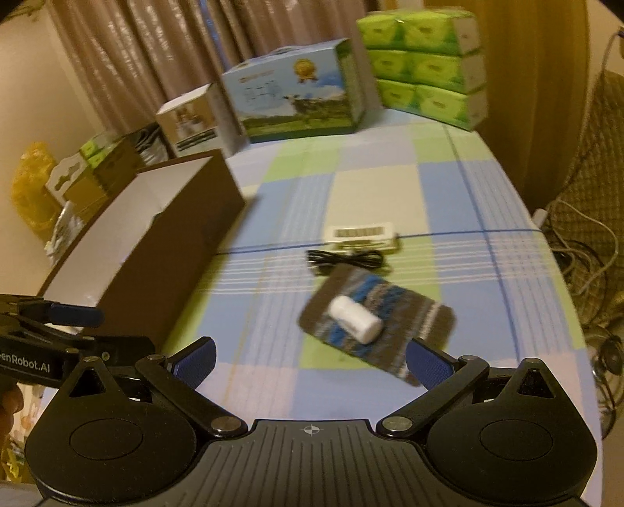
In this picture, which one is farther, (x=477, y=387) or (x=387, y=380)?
(x=387, y=380)

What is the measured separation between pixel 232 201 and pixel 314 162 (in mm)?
179

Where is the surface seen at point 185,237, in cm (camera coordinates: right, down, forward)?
(-17.5, -4.4, 37.6)

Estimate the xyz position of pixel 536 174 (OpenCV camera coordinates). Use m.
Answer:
(0.705, -0.297, 0.681)

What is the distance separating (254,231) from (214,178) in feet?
0.35

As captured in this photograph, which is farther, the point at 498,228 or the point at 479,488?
the point at 498,228

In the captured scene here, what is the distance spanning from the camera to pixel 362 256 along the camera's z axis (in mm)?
336

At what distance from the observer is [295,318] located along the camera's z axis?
1.078 feet

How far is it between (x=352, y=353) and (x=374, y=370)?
2.7cm

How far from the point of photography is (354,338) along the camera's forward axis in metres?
0.27

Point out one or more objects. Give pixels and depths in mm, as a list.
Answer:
- knitted pouch (421,318): 263 mm
- white bottle (355,319): 258 mm

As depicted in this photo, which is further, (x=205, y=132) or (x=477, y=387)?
(x=205, y=132)

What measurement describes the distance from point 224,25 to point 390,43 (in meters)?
1.08

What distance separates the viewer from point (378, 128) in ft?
1.88

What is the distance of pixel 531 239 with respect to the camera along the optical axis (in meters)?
0.30

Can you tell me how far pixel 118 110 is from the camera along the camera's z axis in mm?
1415

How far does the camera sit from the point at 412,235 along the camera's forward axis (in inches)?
14.21

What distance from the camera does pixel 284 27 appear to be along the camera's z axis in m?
1.05
